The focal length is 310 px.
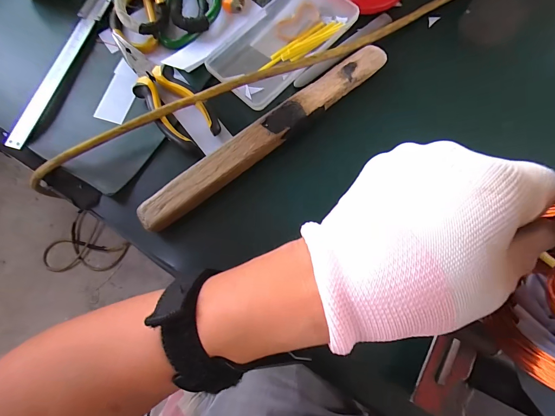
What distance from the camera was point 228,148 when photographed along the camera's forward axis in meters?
0.278

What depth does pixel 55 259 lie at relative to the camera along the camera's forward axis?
1.041 m

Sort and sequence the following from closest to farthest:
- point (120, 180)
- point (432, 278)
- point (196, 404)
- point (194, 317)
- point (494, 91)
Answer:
point (432, 278) → point (194, 317) → point (120, 180) → point (494, 91) → point (196, 404)

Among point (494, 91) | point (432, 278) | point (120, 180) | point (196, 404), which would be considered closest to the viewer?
point (432, 278)

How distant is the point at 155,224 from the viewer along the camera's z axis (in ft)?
0.856

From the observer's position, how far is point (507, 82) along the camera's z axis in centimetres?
32.2

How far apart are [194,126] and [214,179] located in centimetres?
8.0

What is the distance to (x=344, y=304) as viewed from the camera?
13.1cm

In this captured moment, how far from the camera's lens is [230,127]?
30.5cm

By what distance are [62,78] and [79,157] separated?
10.8cm

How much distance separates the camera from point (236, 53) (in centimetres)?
32.4

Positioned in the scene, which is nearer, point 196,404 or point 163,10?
point 163,10

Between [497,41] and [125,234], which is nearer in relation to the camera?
[125,234]

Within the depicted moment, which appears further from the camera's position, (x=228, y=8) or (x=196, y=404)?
(x=196, y=404)

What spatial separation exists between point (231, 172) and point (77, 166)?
14.6cm

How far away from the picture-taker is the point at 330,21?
333mm

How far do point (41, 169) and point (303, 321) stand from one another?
11.66 inches

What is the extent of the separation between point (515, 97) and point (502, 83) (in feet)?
0.064

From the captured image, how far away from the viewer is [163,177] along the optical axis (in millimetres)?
297

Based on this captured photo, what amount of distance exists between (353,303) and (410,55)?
0.298m

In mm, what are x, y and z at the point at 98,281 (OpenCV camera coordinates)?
(-597, 245, 1019)

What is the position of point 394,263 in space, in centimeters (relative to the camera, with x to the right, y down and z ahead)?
(4.9, 2.3, 12.8)

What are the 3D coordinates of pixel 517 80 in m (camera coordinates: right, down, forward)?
(0.253, -0.134, 0.322)
